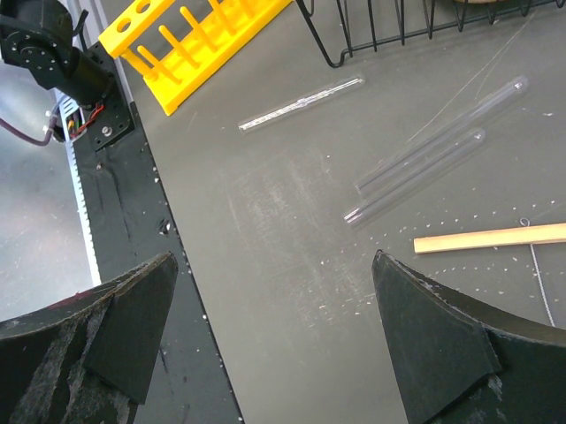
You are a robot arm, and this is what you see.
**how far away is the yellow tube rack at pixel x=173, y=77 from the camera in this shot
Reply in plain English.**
Its depth is about 44.4 cm.

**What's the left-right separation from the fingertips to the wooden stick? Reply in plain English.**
From here, 21.0 cm to the right.

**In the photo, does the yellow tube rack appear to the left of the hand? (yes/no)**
yes

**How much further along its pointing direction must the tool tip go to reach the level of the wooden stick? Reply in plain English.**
Roughly 7.6 cm ahead of the tips.

